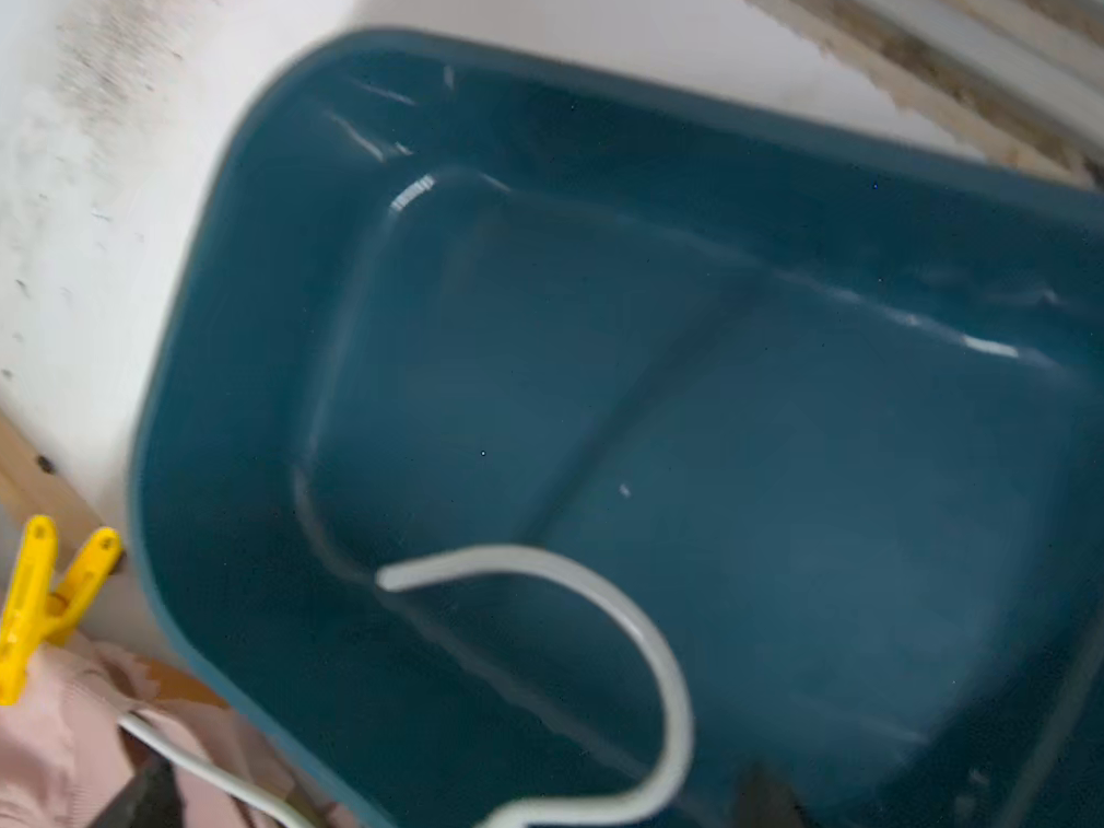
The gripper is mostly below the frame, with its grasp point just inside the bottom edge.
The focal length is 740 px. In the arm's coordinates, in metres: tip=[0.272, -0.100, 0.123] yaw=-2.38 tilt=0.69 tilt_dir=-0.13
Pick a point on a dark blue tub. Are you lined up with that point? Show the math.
Dark blue tub: pixel (1012, 488)
Where the gripper would land if it went straight down: (655, 608)
Offset right in the picture ≈ 0.080 m
Offset up in the picture ≈ 0.034 m
Picture right, in the arm's axes = (cos(yaw), sin(yaw)) = (cos(-2.38), sin(-2.38)) = (-0.724, -0.690)
Picture up, in the arm's axes = (-sin(yaw), cos(yaw)) = (0.690, -0.724)
Move = offset right · picture right + offset up · picture up = 0.080 · (-0.724, -0.690) + 0.034 · (0.690, -0.724) = (-0.034, -0.080) m
New position = tip + move = (0.272, -0.100) + (-0.034, -0.080) = (0.238, -0.180) m
Distance to move = √((-0.034)² + (-0.080)²) = 0.087 m
Lined up (within 0.02 m)? 0.087 ≥ 0.02, so no
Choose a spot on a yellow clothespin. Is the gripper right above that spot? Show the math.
Yellow clothespin: pixel (43, 611)
Where the gripper would land if it went straight down: (655, 608)
Offset right in the picture ≈ -0.182 m
Offset up in the picture ≈ -0.011 m
Picture right, in the arm's axes = (cos(yaw), sin(yaw)) = (cos(-2.38), sin(-2.38)) = (-0.724, -0.690)
Picture up, in the arm's axes = (-sin(yaw), cos(yaw)) = (0.690, -0.724)
Move = offset right · picture right + offset up · picture up = -0.182 · (-0.724, -0.690) + (-0.011) · (0.690, -0.724) = (0.124, 0.134) m
New position = tip + move = (0.272, -0.100) + (0.124, 0.134) = (0.396, 0.034) m
Distance to move = √(0.124² + 0.134²) = 0.183 m
Lined up (within 0.02 m)? 0.183 ≥ 0.02, so no
